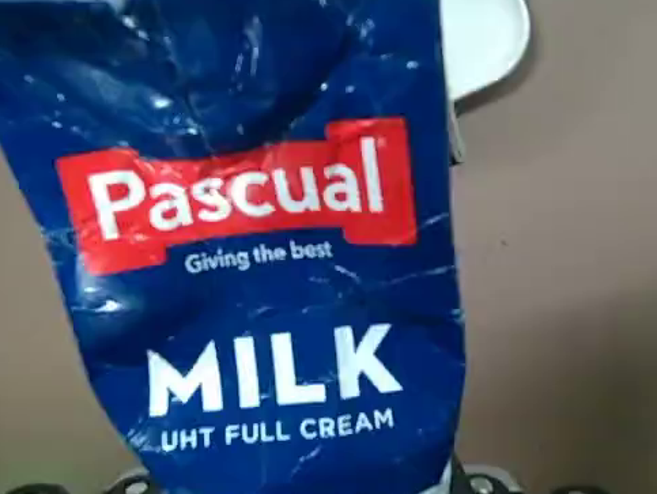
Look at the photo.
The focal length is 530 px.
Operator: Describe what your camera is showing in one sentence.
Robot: A crumpled dark blue Pascual UHT full cream milk package fills much of the view, in front of a plain brownish surface, with part of a white rounded object at the upper right.
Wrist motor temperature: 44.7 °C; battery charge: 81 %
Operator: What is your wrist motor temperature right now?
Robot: 44.7 °C
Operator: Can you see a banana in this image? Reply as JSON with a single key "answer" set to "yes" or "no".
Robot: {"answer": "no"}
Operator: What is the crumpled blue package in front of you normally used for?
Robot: It is used for storing and pouring milk.
Operator: Give an estimate of the distance between the spot at pixel <525, 7> and the milk carton seen at <268, 256>. (Unit: metres)
Robot: 0.305 meters.
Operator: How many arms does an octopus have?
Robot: Eight arms
